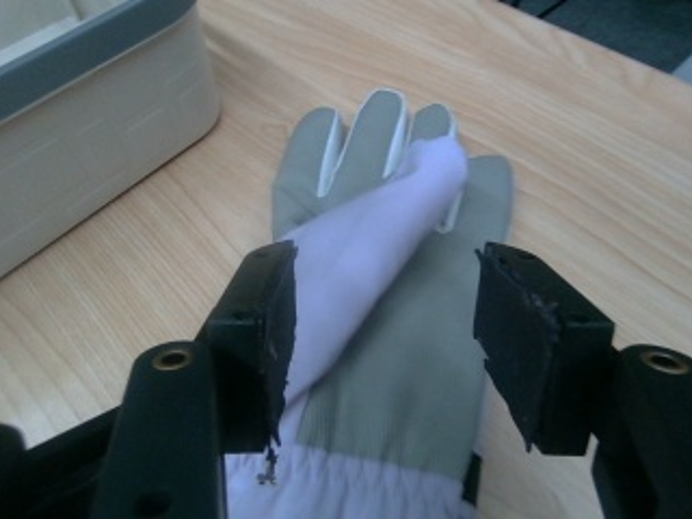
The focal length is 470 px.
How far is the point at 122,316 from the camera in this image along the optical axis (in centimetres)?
21.1

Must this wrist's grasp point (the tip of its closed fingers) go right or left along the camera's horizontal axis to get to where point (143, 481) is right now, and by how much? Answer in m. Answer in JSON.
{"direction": "left", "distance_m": 0.029}

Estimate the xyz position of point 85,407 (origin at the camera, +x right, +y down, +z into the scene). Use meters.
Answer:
(-0.107, 0.061, 0.190)

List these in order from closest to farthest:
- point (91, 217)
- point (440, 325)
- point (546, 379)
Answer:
1. point (546, 379)
2. point (440, 325)
3. point (91, 217)

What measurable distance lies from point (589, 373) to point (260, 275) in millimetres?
58

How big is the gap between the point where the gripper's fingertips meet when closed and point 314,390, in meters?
0.068

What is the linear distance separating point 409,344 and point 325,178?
0.094 meters

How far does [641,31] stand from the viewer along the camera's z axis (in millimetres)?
1270

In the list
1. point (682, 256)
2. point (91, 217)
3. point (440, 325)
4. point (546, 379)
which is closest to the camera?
point (546, 379)

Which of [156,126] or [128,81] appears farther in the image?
[156,126]

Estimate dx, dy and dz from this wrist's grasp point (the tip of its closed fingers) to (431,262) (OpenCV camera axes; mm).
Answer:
(29, -5, 89)

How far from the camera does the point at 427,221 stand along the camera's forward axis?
0.177 metres

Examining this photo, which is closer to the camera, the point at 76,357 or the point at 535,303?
the point at 535,303

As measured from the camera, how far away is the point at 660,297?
0.680 ft

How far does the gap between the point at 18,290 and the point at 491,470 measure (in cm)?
22.3

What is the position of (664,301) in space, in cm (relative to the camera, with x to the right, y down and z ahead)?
(14.0, 1.8, 20.6)

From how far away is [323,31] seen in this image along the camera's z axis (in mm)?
319

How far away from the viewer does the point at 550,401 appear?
0.074m

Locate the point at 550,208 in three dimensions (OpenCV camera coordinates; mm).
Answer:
(102, -25, 234)

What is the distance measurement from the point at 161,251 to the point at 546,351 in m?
0.199

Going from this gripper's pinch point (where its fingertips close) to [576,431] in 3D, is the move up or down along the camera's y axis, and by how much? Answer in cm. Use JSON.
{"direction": "down", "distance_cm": 2.1}

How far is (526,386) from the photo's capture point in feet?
0.261

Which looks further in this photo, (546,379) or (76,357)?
(76,357)

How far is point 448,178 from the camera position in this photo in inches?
7.02

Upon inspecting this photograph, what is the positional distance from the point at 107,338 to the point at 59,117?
9.6 centimetres

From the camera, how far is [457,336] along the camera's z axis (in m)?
0.184

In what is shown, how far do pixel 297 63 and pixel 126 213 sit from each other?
0.472 ft
